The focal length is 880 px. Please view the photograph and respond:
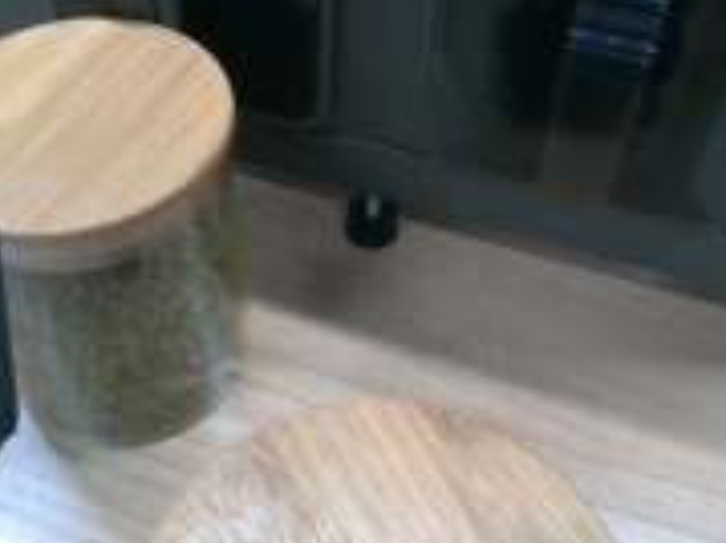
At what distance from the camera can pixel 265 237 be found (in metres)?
0.27

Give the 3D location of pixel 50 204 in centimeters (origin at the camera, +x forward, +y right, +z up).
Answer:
(16.2, -5.8, 1.3)

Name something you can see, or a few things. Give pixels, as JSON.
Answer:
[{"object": "small glass jar", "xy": [91, 233]}]

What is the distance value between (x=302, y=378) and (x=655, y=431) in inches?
3.67

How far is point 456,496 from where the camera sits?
12.7cm

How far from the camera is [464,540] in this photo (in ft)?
0.40

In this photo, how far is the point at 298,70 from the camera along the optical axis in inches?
8.93

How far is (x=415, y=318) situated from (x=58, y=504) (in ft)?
0.35

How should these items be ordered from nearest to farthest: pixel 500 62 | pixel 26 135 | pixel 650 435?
1. pixel 26 135
2. pixel 500 62
3. pixel 650 435

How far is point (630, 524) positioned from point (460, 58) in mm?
119

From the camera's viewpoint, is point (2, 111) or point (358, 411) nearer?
point (358, 411)

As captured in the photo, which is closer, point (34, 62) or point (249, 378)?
point (34, 62)

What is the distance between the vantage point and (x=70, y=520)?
0.21 metres

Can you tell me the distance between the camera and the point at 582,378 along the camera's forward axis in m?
0.24

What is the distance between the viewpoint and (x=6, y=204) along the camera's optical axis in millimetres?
162

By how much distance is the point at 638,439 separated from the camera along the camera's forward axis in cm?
23.3

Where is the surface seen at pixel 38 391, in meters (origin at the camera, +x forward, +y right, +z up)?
(0.213, -0.079, -0.029)

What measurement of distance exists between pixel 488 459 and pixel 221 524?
0.129 ft
